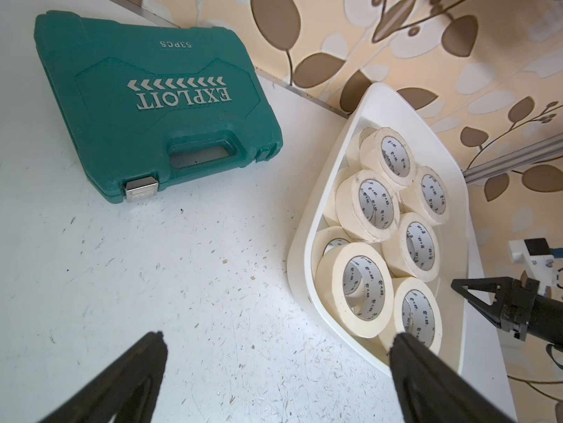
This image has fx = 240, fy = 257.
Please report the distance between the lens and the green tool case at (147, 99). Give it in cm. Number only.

26.5

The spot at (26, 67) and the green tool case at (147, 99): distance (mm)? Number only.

138

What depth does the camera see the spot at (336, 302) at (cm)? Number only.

29.3

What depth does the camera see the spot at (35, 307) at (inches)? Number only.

8.5

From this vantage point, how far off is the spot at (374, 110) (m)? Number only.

0.464

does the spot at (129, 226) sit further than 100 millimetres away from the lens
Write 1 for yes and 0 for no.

1

